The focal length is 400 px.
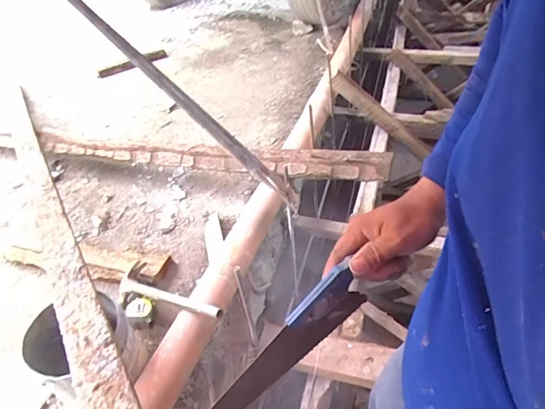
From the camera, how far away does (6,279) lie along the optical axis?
1033 millimetres

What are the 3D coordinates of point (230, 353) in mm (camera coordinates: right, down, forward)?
(-89, 312, 848)

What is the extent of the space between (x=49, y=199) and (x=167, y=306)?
0.371 m

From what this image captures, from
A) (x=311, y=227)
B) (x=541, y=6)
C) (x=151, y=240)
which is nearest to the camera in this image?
(x=541, y=6)

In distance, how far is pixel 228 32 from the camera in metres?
2.108

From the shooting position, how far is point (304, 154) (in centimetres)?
110.8

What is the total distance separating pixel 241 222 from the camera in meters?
1.051

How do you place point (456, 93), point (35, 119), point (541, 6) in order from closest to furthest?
point (541, 6)
point (35, 119)
point (456, 93)

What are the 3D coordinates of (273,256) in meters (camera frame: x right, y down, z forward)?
(0.004, 0.151, 1.164)

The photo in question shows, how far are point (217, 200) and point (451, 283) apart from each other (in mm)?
970

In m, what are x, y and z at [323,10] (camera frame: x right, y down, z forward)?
(0.236, -0.893, 1.848)

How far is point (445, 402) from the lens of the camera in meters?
0.287

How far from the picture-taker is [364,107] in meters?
1.473

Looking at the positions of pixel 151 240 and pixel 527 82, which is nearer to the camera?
pixel 527 82

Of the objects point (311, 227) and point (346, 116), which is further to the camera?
point (346, 116)

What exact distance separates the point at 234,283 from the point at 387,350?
1.225ft

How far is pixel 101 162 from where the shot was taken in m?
1.290

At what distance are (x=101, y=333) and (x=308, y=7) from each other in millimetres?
1697

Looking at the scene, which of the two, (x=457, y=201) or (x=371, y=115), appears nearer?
(x=457, y=201)

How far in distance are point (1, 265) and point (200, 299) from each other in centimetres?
59.8

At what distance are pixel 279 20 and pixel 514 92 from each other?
86.63 inches

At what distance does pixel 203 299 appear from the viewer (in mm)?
831

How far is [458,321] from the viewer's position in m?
0.271
